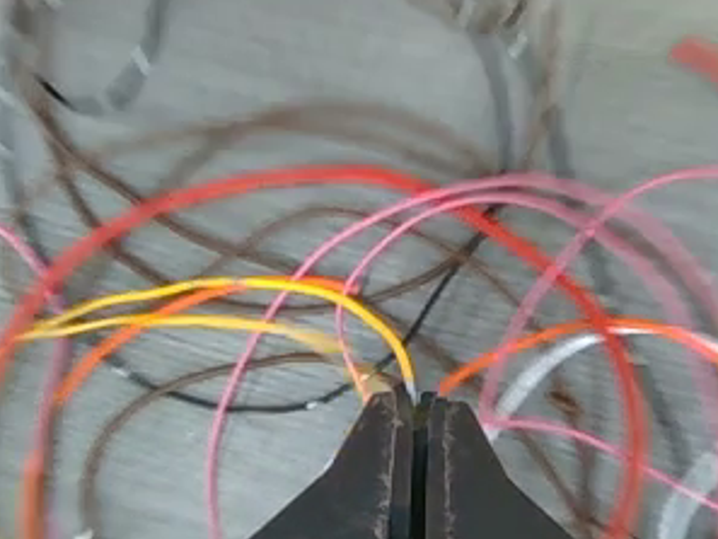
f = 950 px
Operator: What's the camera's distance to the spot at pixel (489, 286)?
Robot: 8.2 in.
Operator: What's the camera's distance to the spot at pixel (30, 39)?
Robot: 9.1 in.
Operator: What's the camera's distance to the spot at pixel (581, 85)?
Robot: 8.2 in.
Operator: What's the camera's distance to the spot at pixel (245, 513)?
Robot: 8.5 in.
